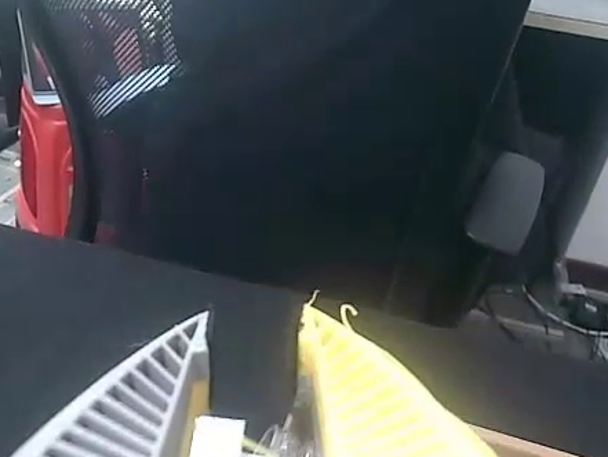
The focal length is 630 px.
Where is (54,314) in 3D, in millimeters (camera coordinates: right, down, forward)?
(-128, 44, 319)

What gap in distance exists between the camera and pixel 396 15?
0.451 m

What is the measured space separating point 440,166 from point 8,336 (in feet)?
1.111

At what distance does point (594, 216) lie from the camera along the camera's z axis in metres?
1.457

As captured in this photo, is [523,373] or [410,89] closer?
[523,373]

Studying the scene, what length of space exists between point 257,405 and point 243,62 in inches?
12.19

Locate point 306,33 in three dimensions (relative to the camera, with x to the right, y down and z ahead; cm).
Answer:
(0.2, -14.8, 47.9)

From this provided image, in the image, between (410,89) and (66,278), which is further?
(410,89)

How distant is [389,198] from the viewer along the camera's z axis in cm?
52.9

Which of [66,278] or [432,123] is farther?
[432,123]

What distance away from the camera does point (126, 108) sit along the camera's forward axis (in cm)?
57.8

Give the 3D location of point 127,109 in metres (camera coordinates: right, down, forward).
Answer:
(-0.164, -0.110, 0.578)

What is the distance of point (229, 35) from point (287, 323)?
0.268 metres

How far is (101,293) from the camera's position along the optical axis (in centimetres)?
33.8

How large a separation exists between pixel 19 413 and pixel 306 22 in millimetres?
337

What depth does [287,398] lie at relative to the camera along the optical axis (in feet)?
0.966

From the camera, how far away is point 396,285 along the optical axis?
1.874 feet

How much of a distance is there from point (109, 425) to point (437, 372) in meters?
0.260

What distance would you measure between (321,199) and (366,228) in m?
0.046

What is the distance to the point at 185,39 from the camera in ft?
1.701

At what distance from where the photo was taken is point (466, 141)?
489mm
